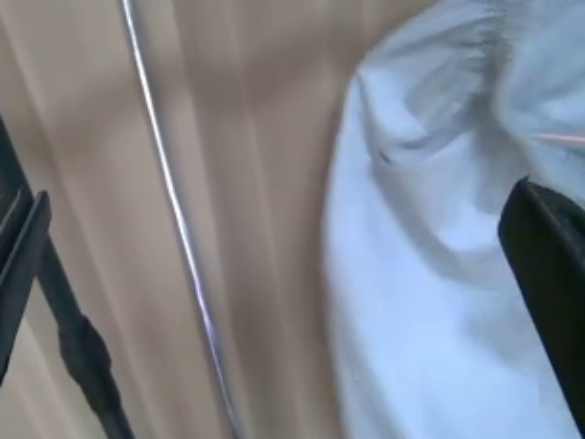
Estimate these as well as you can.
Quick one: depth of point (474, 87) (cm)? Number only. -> 41.5
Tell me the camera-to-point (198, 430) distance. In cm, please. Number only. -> 86.1
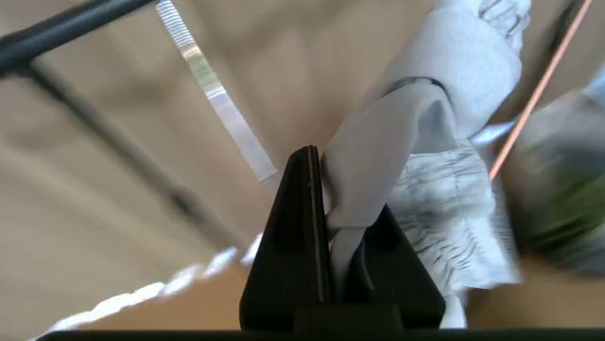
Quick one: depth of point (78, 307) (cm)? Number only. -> 101.2
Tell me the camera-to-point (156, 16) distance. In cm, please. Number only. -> 45.2
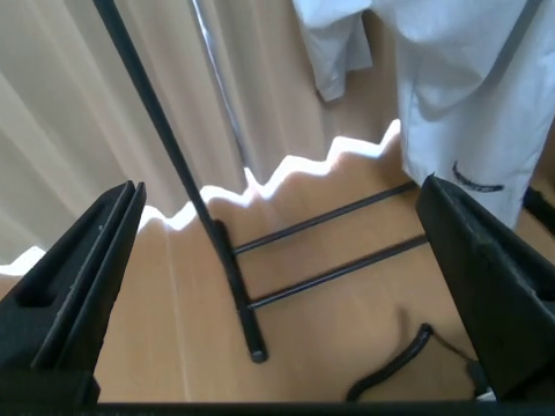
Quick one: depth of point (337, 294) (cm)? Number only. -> 83.7
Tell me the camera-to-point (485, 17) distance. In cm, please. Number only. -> 44.9
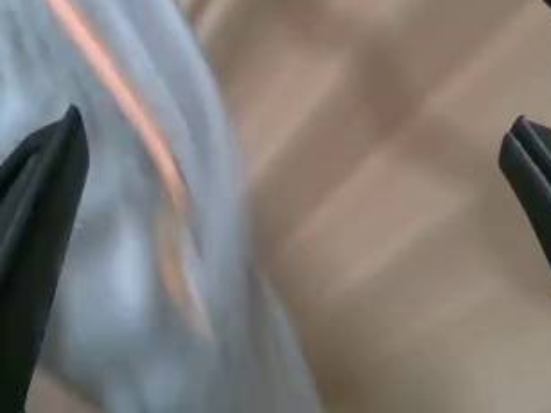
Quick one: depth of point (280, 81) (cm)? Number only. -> 61.0
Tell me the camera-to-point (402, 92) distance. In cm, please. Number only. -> 55.6
